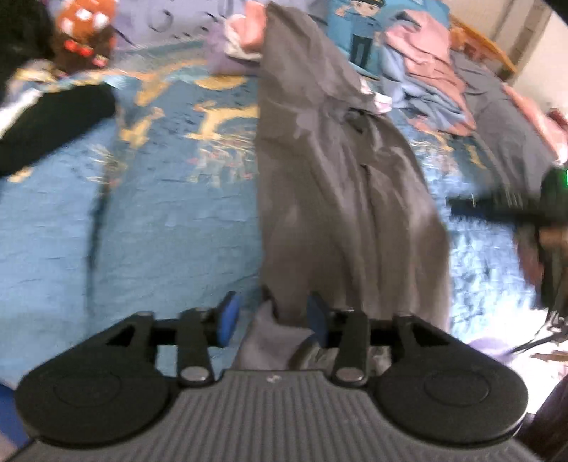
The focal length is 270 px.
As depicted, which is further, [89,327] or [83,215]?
[83,215]

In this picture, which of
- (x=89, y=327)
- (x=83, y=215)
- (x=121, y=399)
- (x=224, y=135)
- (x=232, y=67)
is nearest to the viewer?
(x=121, y=399)

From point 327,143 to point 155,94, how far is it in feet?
1.18

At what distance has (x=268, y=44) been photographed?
1.214 feet

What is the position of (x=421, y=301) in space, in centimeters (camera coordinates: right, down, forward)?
(16.9, 7.8, 25.3)

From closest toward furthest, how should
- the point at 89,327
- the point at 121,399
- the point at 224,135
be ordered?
the point at 121,399
the point at 89,327
the point at 224,135

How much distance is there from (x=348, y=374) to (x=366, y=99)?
1.615 ft

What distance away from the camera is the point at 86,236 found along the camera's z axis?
281 millimetres

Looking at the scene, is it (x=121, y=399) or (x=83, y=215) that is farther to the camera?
(x=83, y=215)

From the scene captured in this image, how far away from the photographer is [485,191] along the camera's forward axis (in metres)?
0.42

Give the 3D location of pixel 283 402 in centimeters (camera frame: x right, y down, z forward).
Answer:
(0.3, 3.8, 4.9)

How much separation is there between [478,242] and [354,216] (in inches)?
9.97

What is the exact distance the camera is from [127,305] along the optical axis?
24.6cm

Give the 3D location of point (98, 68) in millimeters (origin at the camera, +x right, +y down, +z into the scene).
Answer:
(-403, -382, 427)

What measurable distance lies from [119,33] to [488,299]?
1020mm

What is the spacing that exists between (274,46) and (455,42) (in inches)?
27.58

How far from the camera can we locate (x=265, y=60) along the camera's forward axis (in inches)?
14.84

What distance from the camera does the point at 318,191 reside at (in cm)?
31.0

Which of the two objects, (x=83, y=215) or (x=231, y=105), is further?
(x=231, y=105)

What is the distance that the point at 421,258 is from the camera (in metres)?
0.28

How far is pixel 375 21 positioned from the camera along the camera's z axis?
47.4cm

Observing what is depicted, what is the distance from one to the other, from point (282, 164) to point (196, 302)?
0.20m

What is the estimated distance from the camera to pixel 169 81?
457mm
